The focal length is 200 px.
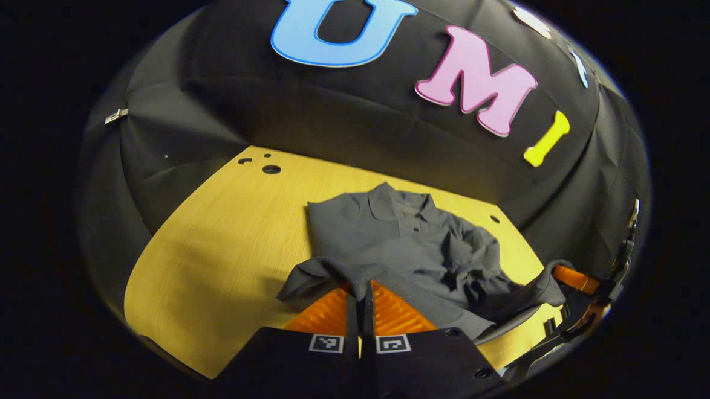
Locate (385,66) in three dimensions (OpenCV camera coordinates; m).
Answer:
(0.069, -0.358, 0.352)

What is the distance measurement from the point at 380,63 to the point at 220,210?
0.517m

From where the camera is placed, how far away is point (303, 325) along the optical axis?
0.253ft

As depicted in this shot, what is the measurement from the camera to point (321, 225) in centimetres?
37.1

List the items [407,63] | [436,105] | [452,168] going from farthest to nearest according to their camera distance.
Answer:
[452,168]
[436,105]
[407,63]

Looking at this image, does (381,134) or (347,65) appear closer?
(347,65)

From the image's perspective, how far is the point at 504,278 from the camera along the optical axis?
0.332 metres

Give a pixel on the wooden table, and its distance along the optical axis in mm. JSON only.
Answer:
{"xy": [216, 244], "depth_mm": 266}

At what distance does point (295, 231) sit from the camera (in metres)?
0.351

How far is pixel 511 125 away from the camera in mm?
419

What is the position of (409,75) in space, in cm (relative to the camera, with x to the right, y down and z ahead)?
(13.0, -34.4, 36.4)

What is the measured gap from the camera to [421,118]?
1.502 ft

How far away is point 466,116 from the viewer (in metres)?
0.433

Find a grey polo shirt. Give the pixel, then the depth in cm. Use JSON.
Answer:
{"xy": [398, 238], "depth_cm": 38.7}

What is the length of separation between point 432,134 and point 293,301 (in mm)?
550

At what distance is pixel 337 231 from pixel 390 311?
28.6 cm

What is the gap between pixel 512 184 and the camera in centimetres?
61.2

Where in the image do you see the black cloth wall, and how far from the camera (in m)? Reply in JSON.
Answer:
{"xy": [337, 117], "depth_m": 0.476}

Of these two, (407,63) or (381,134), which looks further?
(381,134)

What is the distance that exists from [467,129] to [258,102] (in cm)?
60.9
